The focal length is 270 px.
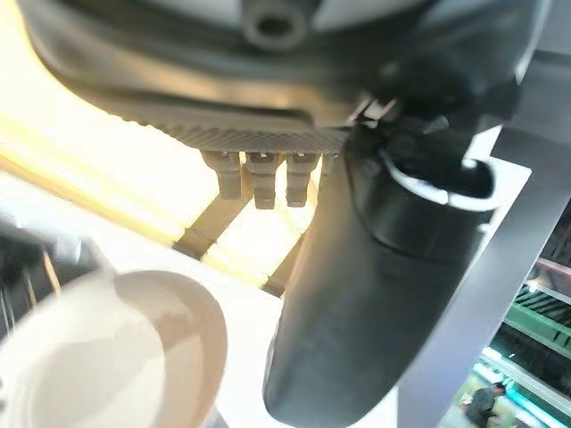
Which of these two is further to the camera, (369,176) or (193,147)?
(193,147)

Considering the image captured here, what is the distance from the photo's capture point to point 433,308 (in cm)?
6.1

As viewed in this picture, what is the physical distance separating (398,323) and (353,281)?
0.016 meters

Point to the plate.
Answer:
[106,349]

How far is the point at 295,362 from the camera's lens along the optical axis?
82mm

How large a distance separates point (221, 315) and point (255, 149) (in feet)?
0.753

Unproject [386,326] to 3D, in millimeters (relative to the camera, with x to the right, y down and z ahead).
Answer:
(22, 24, 66)

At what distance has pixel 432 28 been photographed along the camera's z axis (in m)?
0.042

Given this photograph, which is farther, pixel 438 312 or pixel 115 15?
pixel 438 312

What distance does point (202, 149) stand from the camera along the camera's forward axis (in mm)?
76

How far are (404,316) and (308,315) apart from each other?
2.4 cm

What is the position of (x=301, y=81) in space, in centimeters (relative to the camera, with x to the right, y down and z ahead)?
(0.1, -2.6, 4.9)

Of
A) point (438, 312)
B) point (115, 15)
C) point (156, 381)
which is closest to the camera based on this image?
point (115, 15)

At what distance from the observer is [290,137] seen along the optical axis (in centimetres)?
6.5

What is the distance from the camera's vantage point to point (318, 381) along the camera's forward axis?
0.082 metres

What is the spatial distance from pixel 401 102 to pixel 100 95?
0.195 ft

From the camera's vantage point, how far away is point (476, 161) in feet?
0.179

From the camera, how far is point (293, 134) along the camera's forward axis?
63 mm
